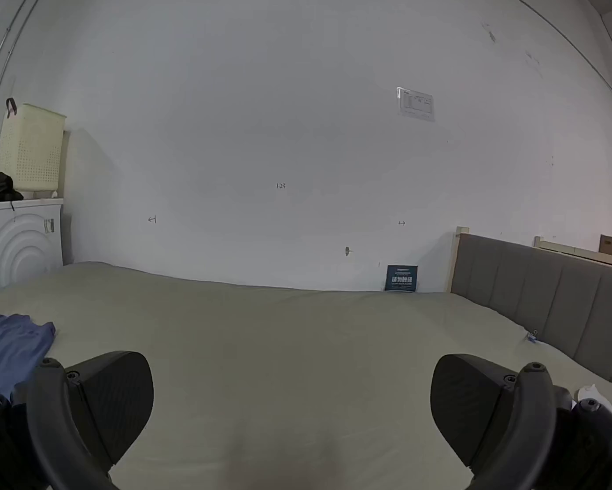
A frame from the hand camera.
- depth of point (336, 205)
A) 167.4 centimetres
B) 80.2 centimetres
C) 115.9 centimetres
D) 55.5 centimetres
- C
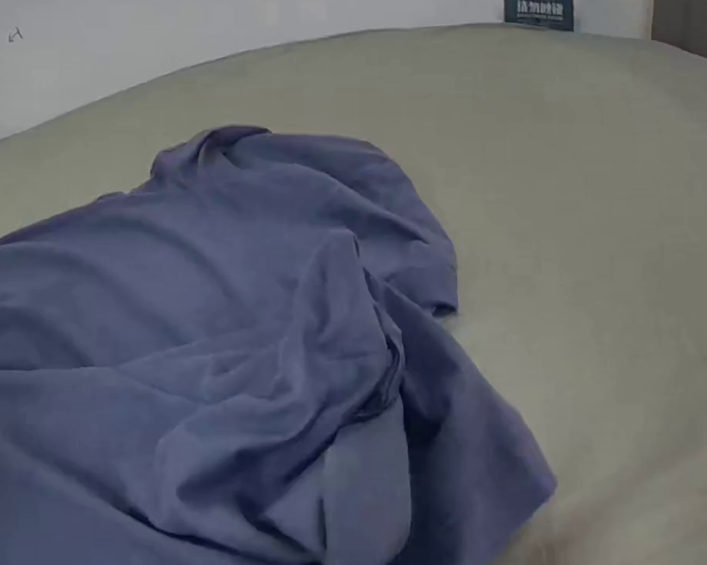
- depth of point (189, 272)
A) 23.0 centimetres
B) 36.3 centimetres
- A
